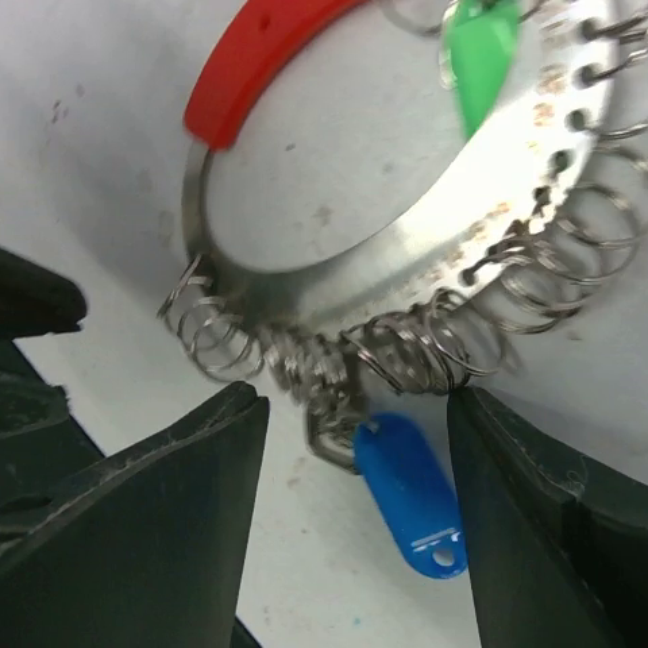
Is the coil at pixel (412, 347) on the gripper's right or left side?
right

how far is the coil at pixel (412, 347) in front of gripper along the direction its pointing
1.0 cm

